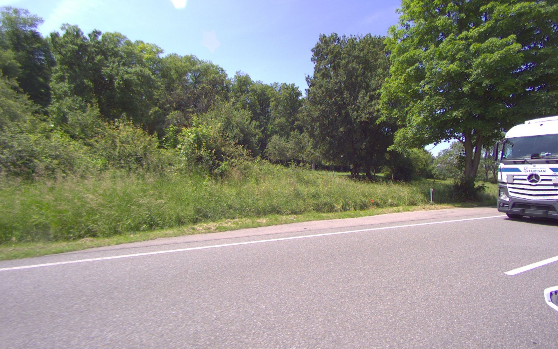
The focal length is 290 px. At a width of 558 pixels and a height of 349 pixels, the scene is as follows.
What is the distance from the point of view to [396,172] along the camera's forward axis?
139ft

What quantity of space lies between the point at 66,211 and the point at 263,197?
7.01 metres

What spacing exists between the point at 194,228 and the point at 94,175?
15.0ft

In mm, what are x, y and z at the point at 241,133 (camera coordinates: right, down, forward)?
(-4110, -4245, 29655)

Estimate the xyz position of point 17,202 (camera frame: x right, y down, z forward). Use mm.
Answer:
(-7080, 661, 7692)

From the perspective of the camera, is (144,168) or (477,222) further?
(144,168)

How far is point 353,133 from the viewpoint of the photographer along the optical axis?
26.7 meters

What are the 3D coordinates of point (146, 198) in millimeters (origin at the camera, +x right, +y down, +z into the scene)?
(-4569, 711, 9749)

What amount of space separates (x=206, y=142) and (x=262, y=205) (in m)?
5.50

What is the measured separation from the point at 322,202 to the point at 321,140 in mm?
15017

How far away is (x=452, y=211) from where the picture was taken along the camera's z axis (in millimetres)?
12583

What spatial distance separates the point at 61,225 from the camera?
805cm

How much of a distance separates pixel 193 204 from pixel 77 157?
4.84 m

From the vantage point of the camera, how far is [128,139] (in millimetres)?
12693

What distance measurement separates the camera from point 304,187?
1497 cm

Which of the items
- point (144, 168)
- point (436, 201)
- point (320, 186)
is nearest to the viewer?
point (144, 168)

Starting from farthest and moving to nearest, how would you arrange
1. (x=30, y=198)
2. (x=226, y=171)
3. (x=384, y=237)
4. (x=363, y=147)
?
1. (x=363, y=147)
2. (x=226, y=171)
3. (x=30, y=198)
4. (x=384, y=237)

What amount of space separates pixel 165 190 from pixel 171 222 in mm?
1699

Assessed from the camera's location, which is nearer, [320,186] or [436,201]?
[320,186]

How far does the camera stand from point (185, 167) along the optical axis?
12846 millimetres

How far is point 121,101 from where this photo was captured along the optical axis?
2955cm

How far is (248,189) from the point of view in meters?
13.0

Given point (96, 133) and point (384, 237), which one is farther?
point (96, 133)
